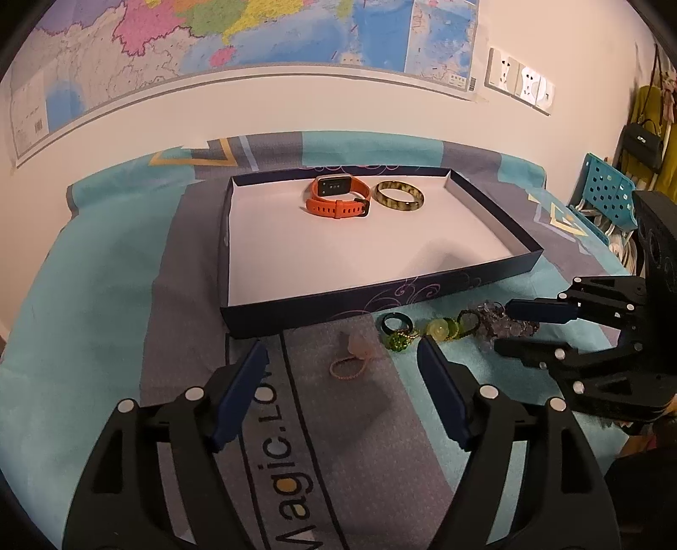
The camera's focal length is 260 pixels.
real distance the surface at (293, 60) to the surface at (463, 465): 18.2 in
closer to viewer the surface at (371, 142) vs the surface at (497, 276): the surface at (497, 276)
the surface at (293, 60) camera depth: 10.7 in
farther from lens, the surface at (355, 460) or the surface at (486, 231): the surface at (486, 231)
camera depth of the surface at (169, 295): 6.8 in
